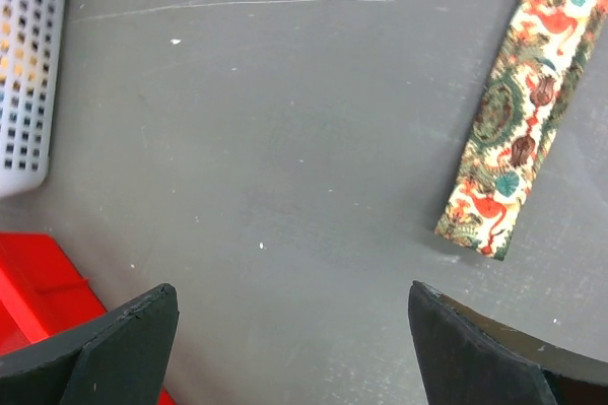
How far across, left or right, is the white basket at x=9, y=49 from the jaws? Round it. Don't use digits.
Eighteen centimetres to the left.
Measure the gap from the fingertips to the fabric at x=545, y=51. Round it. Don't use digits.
Twenty centimetres.
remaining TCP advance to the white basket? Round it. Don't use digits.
Eighteen centimetres.
